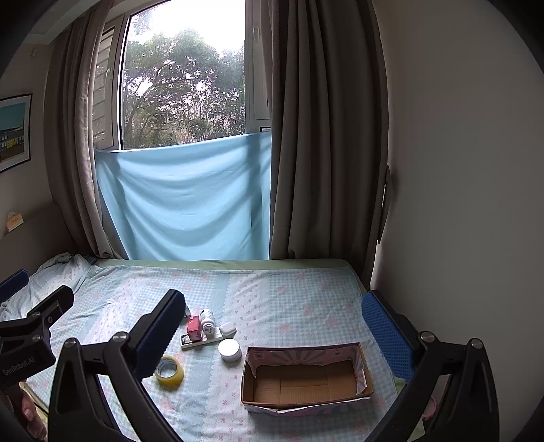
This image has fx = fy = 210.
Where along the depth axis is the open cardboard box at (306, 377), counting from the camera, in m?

0.499 m.

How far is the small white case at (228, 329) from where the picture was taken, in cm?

66.1 cm.

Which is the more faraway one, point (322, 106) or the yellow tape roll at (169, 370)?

Point (322, 106).

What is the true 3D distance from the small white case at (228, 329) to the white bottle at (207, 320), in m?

0.078 m.

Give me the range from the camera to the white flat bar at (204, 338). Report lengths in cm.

62.6 cm.

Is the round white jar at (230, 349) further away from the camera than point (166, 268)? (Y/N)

N.

